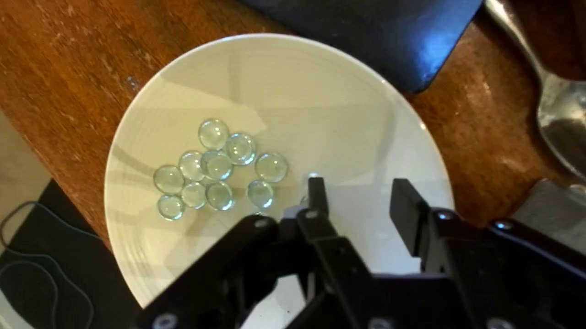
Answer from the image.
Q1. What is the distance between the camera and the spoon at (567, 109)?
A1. It's about 167mm away.

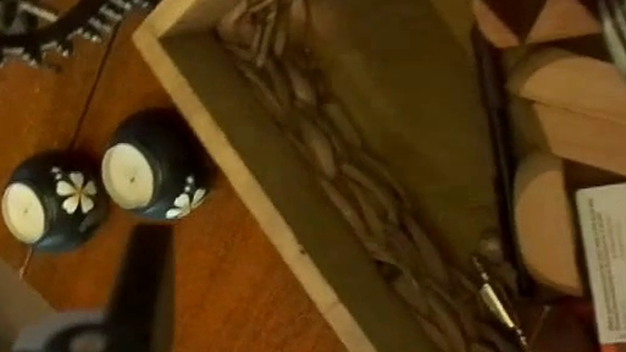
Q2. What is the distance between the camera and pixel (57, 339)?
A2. It's about 113mm away.

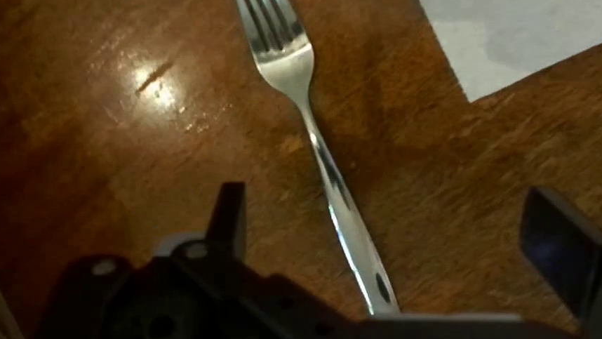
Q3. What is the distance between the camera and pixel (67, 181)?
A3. It's about 241mm away.

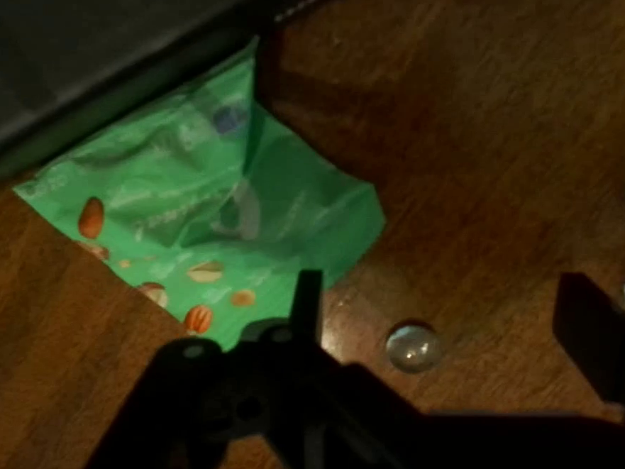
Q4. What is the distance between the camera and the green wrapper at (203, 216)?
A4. It's about 148mm away.

